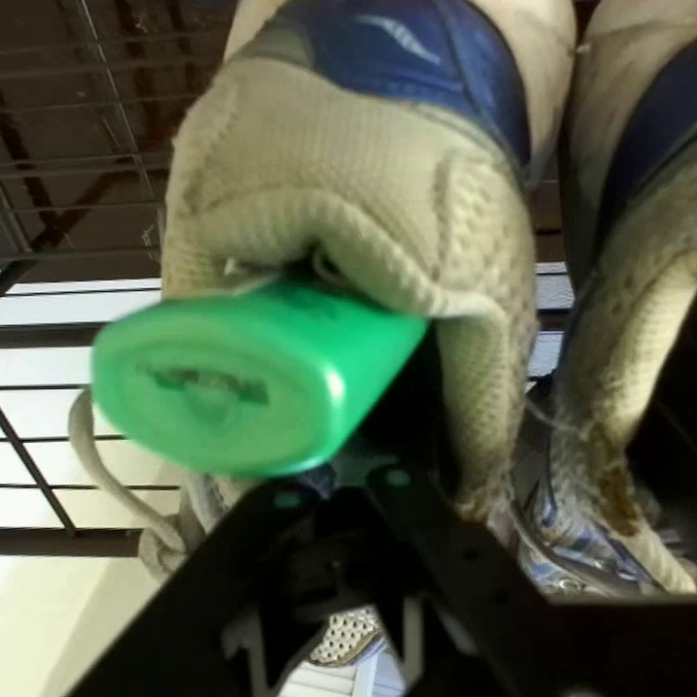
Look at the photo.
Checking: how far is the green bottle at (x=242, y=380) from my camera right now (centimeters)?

10.1 centimeters

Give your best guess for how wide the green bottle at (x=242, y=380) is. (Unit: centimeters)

2.8 centimeters

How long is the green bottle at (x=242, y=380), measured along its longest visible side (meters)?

0.048 meters

